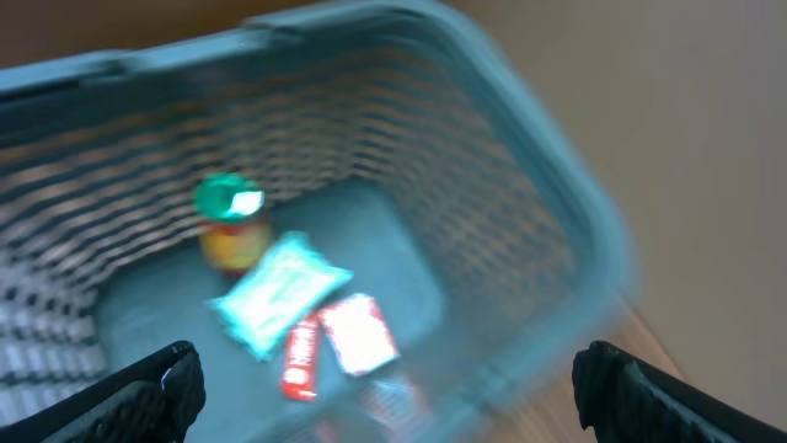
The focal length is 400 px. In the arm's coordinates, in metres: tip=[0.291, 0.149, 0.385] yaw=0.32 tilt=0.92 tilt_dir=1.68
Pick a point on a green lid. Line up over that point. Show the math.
Green lid: pixel (228, 196)
Spot straight below the gripper: (303, 396)
Offset right in the picture ≈ -0.082 m
Offset up in the picture ≈ 0.145 m
Picture right, in the arm's axes = (cos(yaw), sin(yaw)) = (cos(0.32), sin(0.32)) = (0.949, 0.315)
Picture up, in the arm's axes = (-sin(yaw), cos(yaw)) = (-0.315, 0.949)
Move = offset right × picture right + offset up × picture up = -0.082 × (0.949, 0.315) + 0.145 × (-0.315, 0.949) = (-0.123, 0.112) m
Goal = tip + move = (0.291, 0.149) + (-0.123, 0.112) = (0.168, 0.261) m
Length of the move = √((-0.123)² + 0.112²) = 0.166 m
Lined up before moving (within 0.02 m)? 0.166 ≥ 0.02, so no
